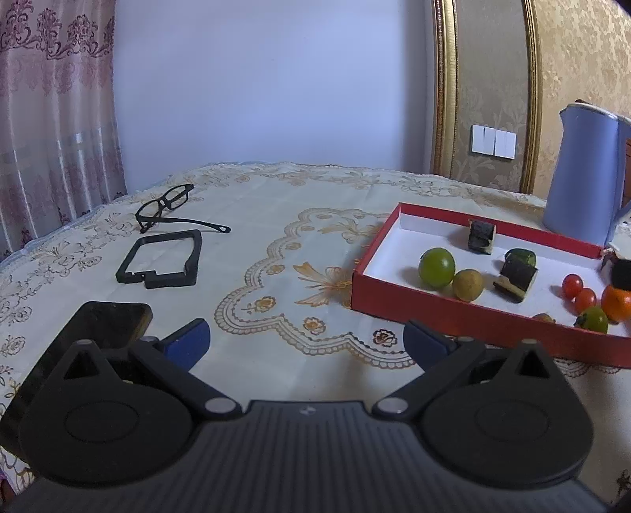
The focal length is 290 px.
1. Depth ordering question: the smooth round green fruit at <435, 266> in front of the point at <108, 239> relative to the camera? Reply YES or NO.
YES
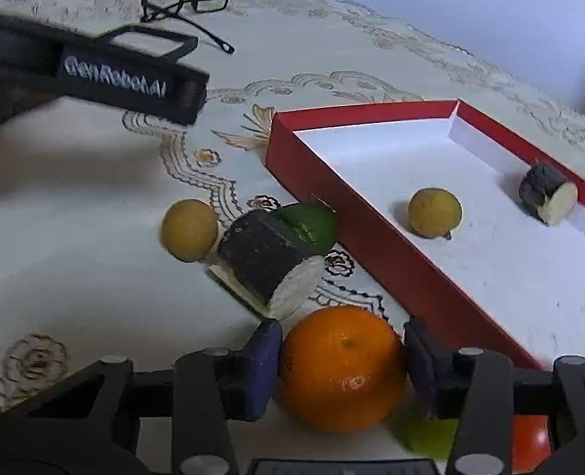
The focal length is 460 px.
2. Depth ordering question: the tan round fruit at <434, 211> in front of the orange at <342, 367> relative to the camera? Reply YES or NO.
NO
